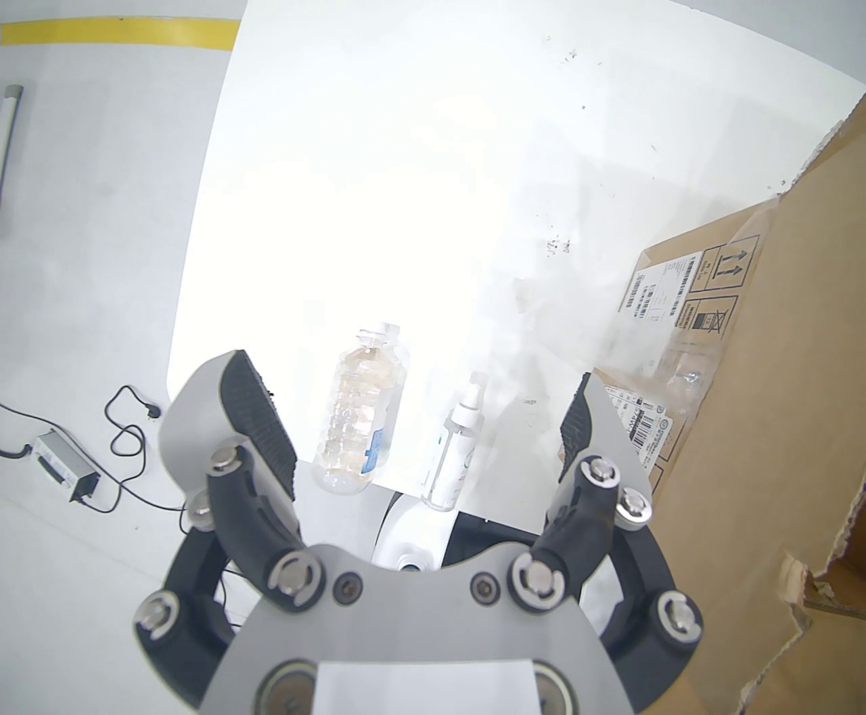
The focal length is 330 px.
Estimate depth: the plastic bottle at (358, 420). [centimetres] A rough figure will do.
About 38cm from the camera.

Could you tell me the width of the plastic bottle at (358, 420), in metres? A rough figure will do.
Probably around 0.07m.

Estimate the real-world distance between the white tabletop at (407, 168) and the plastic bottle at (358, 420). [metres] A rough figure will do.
That's roughly 0.28m.

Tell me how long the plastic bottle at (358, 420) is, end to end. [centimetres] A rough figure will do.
I'd put the plastic bottle at (358, 420) at 18cm.

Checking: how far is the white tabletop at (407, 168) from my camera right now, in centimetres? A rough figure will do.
Approximately 34cm.

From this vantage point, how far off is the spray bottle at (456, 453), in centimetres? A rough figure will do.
33cm from the camera.

